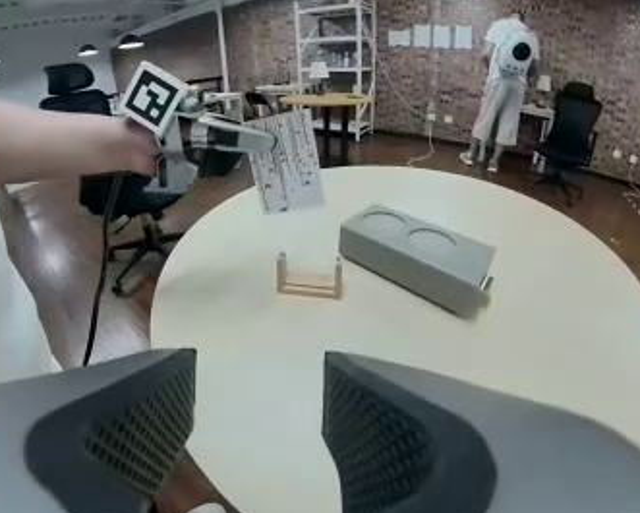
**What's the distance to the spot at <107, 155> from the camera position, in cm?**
28.5 cm.

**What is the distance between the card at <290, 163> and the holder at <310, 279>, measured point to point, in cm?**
19.9 cm or so.

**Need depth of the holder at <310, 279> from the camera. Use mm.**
About 485 mm.

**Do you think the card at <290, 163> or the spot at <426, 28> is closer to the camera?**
That would be the card at <290, 163>.

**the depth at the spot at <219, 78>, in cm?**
I'd say 459.6 cm.

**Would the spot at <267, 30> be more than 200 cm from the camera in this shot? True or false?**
True

